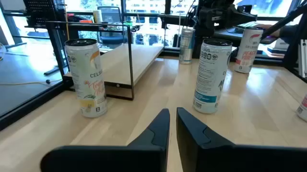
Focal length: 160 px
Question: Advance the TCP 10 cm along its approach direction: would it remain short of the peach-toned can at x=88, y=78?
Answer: Yes

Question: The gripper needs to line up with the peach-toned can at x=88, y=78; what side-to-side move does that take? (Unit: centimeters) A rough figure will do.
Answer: Left: 13 cm

